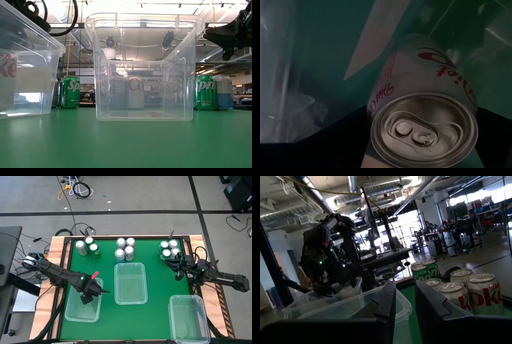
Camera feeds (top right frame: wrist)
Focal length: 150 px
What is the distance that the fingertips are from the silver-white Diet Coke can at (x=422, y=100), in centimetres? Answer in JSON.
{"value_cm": 3.3}
